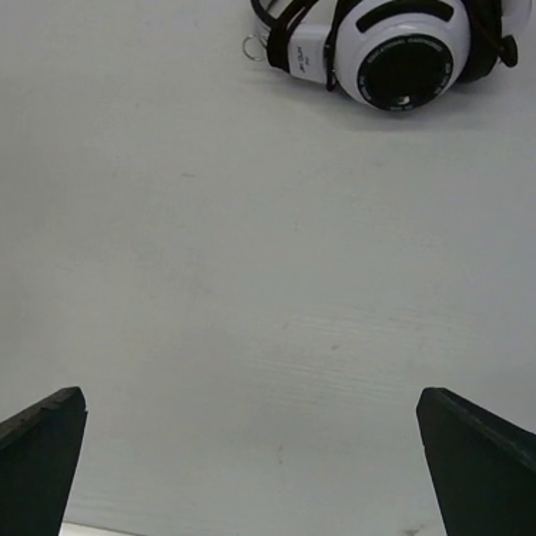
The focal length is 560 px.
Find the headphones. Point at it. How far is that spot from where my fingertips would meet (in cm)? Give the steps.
Where the fingertips would meet: at (248, 398), depth: about 14.9 cm
Headphones: at (415, 29), depth: about 37.3 cm
Forward = object depth - fingertip depth = 37.3 - 14.9 = 22.4 cm
Right of the fingertips: about 10.9 cm
Down from the fingertips: about -21.2 cm
Distance = sqrt(forward^2 + right^2 + down^2) = sqrt(22.4^2 + 10.9^2 + (-21.2)^2) = 32.7 cm
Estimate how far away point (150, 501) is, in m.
0.392
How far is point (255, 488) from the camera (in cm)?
38.8
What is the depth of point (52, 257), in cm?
44.8
